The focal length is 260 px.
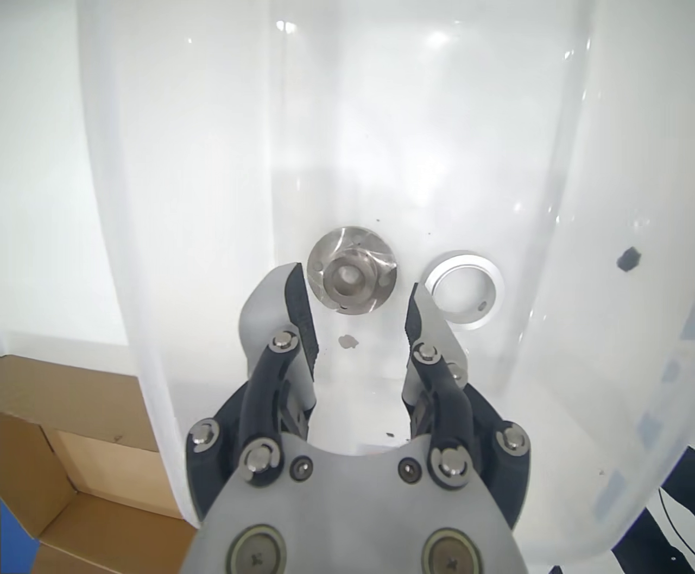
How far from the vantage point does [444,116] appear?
14.3 centimetres

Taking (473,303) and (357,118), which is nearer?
(357,118)

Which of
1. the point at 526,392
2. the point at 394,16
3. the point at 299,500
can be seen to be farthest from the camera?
the point at 526,392

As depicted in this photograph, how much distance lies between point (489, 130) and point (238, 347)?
222 millimetres

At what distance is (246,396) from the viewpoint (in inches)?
3.04

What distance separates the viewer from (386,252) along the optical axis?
0.537 ft

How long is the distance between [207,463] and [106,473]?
0.353 meters

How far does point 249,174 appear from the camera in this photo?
0.160 meters

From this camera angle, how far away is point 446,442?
6.3 cm

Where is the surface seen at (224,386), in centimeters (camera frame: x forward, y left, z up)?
(21.4, 10.4, -8.2)

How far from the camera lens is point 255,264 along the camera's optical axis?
0.179 meters

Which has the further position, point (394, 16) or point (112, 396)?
point (112, 396)

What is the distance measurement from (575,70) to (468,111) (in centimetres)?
6.2

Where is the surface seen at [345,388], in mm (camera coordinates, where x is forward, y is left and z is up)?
(203, 3, -79)

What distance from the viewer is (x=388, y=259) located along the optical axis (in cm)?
16.5

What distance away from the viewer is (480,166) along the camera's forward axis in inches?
5.89

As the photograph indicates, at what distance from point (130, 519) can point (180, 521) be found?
5.9 centimetres

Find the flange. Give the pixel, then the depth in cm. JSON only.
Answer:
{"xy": [352, 276], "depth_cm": 16.6}
